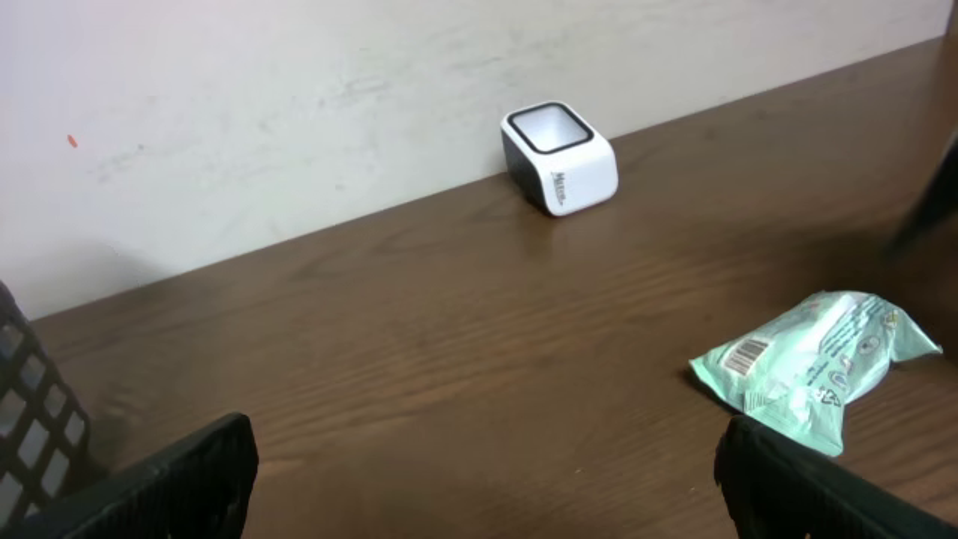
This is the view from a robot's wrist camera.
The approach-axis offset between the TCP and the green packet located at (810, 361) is 15.3 cm.
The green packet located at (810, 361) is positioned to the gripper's right.
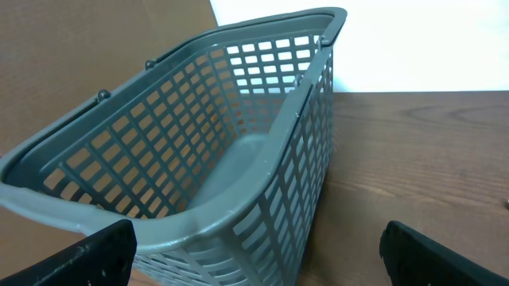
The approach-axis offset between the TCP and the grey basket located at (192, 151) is 35.6 cm.
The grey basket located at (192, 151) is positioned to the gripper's left.
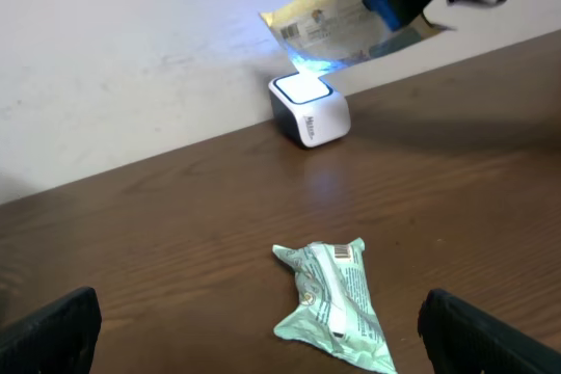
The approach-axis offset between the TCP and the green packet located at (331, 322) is 9.5 cm.
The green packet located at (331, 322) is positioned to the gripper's right.
